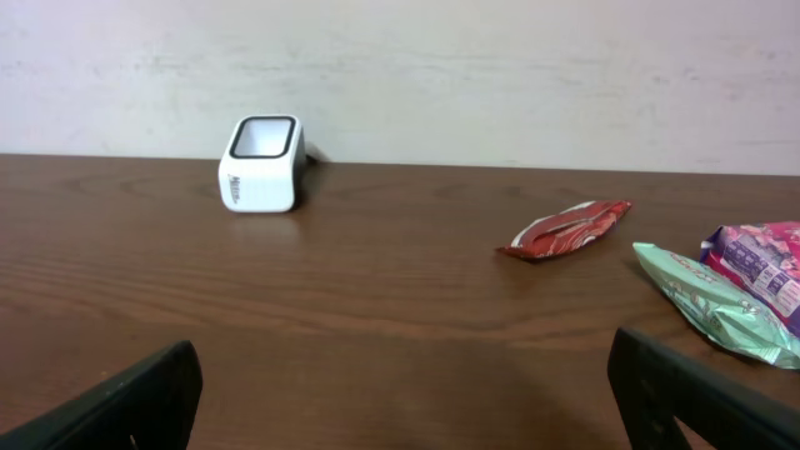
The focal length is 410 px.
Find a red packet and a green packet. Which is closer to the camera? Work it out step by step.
Red packet: at (559, 233), depth ≈ 40.3 cm
Green packet: at (734, 319), depth ≈ 27.3 cm
Compare the depths: 27.3 < 40.3
Answer: green packet
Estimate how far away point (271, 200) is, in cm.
48.2
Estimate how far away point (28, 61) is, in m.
0.59
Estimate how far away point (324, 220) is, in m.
0.47
